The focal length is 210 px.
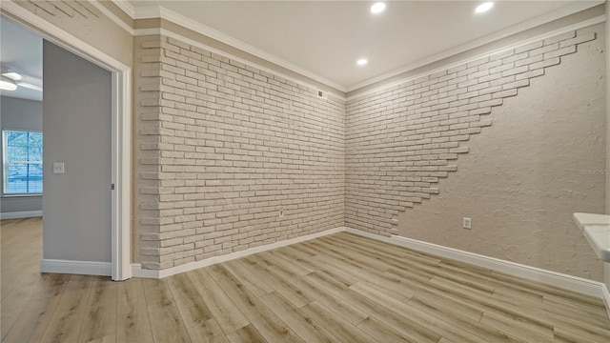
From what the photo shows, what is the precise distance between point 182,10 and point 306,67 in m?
1.79

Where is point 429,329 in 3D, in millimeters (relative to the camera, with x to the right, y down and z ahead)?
(907, 1150, 1559)

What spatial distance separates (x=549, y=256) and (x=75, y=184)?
5.10 metres

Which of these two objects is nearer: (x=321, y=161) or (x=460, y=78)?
(x=460, y=78)

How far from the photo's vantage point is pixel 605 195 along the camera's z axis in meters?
1.96

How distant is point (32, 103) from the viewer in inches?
210

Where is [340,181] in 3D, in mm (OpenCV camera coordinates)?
(697, 195, 4168)

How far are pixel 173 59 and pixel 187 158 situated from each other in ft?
3.60

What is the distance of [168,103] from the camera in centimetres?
231

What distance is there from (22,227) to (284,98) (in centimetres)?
570

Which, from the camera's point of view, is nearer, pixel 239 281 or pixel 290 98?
pixel 239 281

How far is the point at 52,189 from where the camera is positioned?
235cm

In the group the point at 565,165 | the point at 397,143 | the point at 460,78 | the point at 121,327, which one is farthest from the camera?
the point at 397,143

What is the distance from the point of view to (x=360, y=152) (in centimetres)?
396

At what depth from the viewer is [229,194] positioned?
277cm

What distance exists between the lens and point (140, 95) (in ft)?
7.46

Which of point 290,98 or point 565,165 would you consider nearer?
point 565,165

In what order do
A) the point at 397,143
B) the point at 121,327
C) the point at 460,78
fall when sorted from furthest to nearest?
1. the point at 397,143
2. the point at 460,78
3. the point at 121,327

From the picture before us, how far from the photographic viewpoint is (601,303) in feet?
6.16

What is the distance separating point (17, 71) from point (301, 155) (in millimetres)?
5330

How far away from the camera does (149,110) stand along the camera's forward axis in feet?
7.44

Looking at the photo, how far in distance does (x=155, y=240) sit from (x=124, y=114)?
4.39 feet

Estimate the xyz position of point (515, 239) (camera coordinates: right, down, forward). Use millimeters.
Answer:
(2363, 766, 2404)
